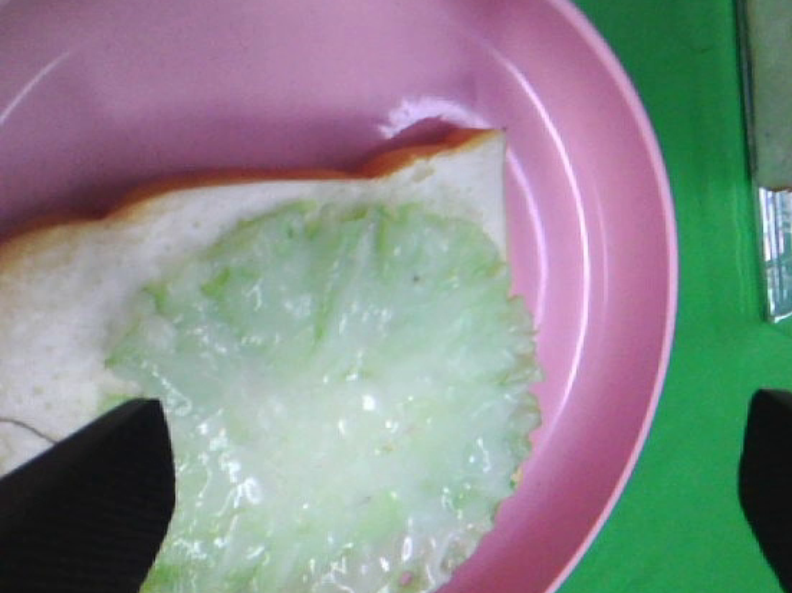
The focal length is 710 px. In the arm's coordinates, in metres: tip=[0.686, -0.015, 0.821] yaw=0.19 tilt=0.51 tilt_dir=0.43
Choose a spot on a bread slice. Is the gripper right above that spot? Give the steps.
Bread slice: pixel (72, 274)
Where the gripper would land: (331, 331)
Offset right in the picture ~ -0.053 m
Offset up in the picture ~ 0.020 m
Picture right, in the arm's axes = (cos(yaw), sin(yaw)) = (cos(0.19), sin(0.19)) = (0.982, 0.189)
Picture up, in the arm's axes = (-sin(yaw), cos(yaw)) = (-0.189, 0.982)
Move = offset right * picture right + offset up * picture up = -0.053 * (0.982, 0.189) + 0.020 * (-0.189, 0.982) = (-0.056, 0.010) m
Target = tip + move = (0.686, -0.015) + (-0.056, 0.010) = (0.630, -0.005) m
Length of the move = sqrt((-0.056)**2 + 0.010**2) = 0.057 m
Lined up (within 0.02 m)? 0.057 >= 0.02, so no
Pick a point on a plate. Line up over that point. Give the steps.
Plate: pixel (154, 61)
Where the gripper would land: (331, 331)
Offset right in the picture ~ -0.033 m
Offset up in the picture ~ 0.062 m
Picture right, in the arm's axes = (cos(yaw), sin(yaw)) = (cos(0.19), sin(0.19)) = (0.982, 0.189)
Picture up, in the arm's axes = (-sin(yaw), cos(yaw)) = (-0.189, 0.982)
Move = offset right * picture right + offset up * picture up = -0.033 * (0.982, 0.189) + 0.062 * (-0.189, 0.982) = (-0.044, 0.055) m
Target = tip + move = (0.686, -0.015) + (-0.044, 0.055) = (0.642, 0.040) m
Length of the move = sqrt((-0.044)**2 + 0.055**2) = 0.070 m
Already lined up (within 0.02 m)? 0.070 >= 0.02, so no
